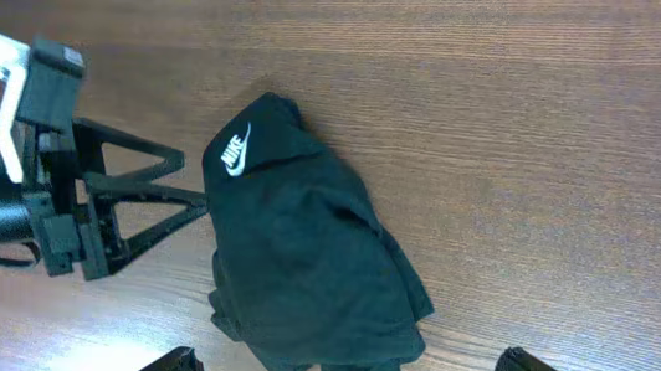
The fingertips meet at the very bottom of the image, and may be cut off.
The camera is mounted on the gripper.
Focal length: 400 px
[request] Does the end effector have to travel left to line up with the white Nike logo? (Y/N)
[reply] Y
[request] I'm aiming for the black garment at [321, 299]: left or right from here? Answer in a sentence.
[reply] For alignment with the black garment at [321, 299], the direction of travel is left.
[request] camera to the black garment at [321, 299] distance pls
Answer in a sentence.
[reply] Relative to the camera, the black garment at [321, 299] sits at a depth of 12.9 inches.
[request] Depth estimate for the white Nike logo, please. Answer in a sentence.
[reply] The depth of the white Nike logo is 14.1 inches.
